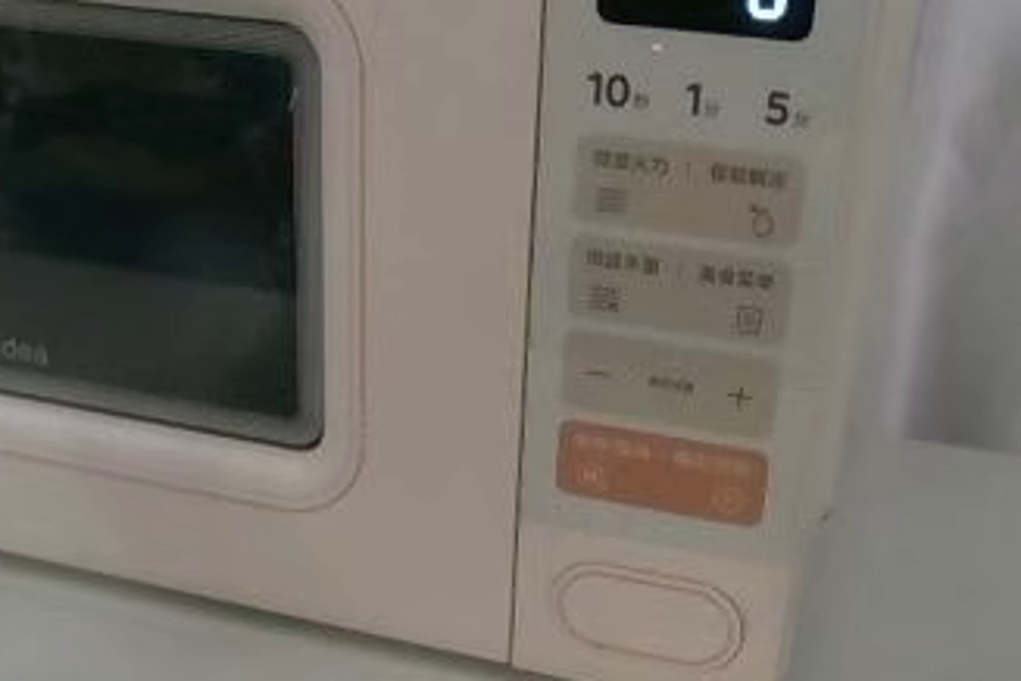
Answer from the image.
camera depth of the button near (647, 610):
35.7 cm.
the button near (647, 610) major axis length:
5.6 cm.
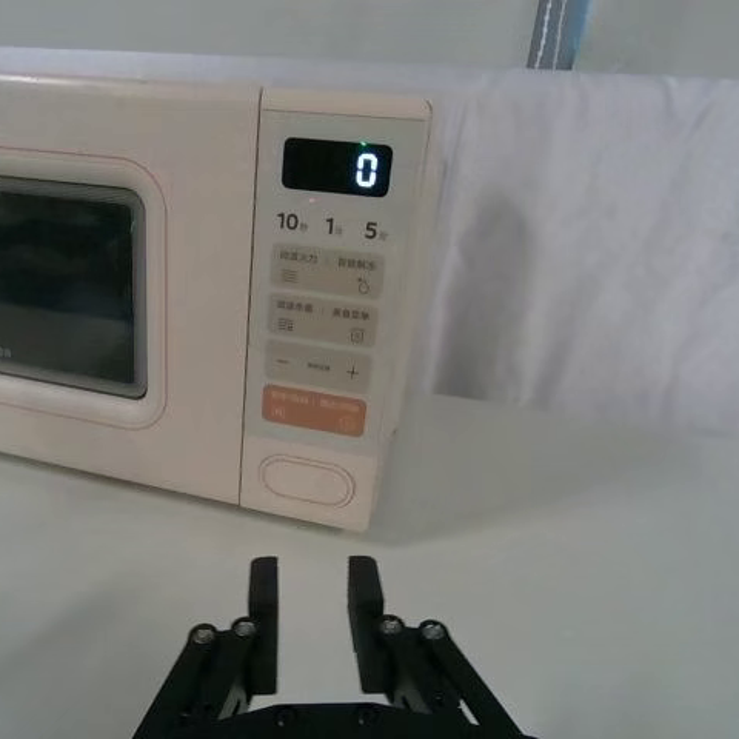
camera depth of the button near (308, 479):
35.7 cm.
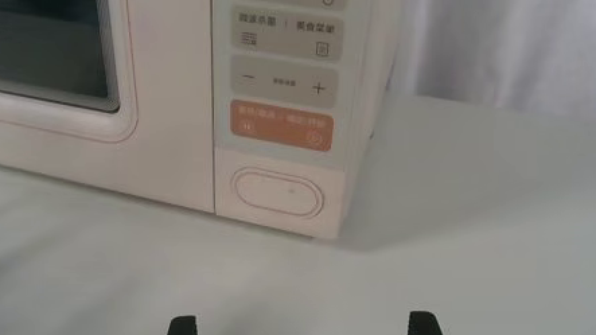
camera depth of the wide cream oval button near (279, 191):
31.9 cm.
